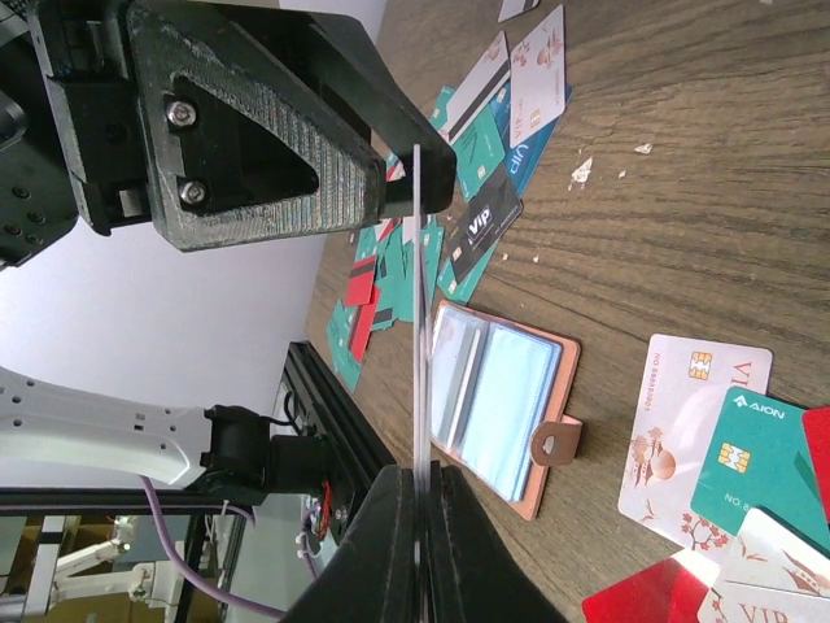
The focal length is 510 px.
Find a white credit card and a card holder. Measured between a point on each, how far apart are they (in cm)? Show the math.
White credit card: at (483, 83), depth ≈ 41.7 cm
Card holder: at (502, 373), depth ≈ 31.9 cm
Gap across the image ≈ 22.7 cm
Depth gap = 41.7 − 31.9 = 9.8 cm
Total distance = √(gap across the image² + depth gap²) = √(22.7² + 9.8²) = 24.7 cm
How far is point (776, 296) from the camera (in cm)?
19.3
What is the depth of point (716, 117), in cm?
22.8
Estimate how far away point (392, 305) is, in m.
0.500
